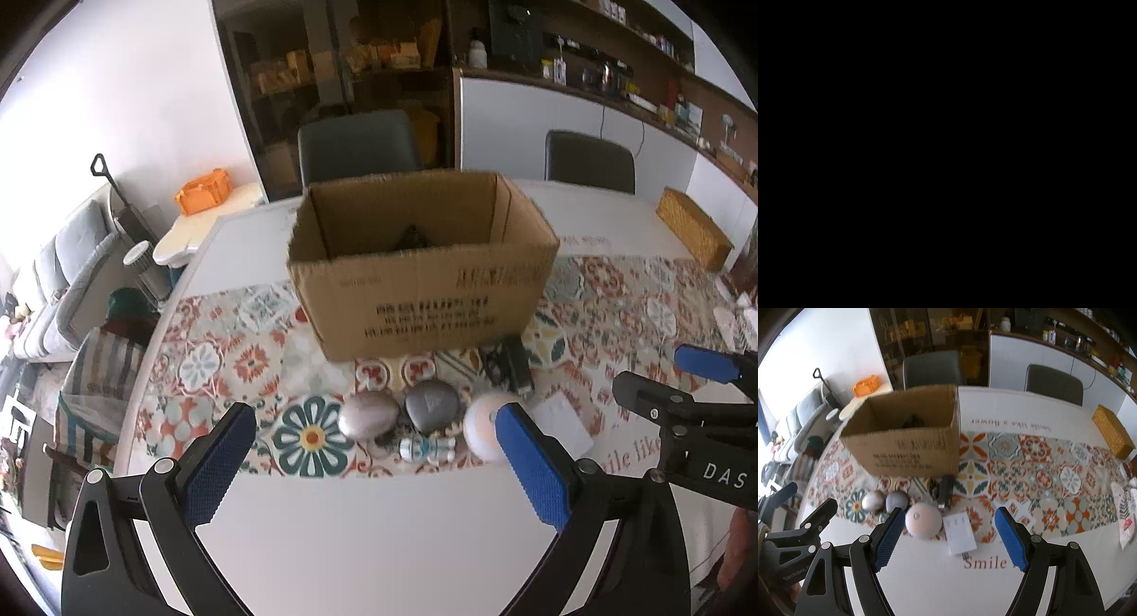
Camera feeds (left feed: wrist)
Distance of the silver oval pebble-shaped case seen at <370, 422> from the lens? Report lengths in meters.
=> 0.264 m from the camera.
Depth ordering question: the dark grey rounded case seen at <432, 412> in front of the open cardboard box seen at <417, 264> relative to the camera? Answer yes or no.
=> no
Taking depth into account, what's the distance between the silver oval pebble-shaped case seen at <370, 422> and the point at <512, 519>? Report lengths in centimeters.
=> Looks like 17.3 cm.
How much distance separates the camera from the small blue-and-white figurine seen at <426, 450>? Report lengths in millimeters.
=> Roughly 242 mm.
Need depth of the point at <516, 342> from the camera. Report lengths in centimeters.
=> The camera is 29.5 cm from the point at <516, 342>.
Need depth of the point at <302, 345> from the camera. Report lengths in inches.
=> About 14.2 in.
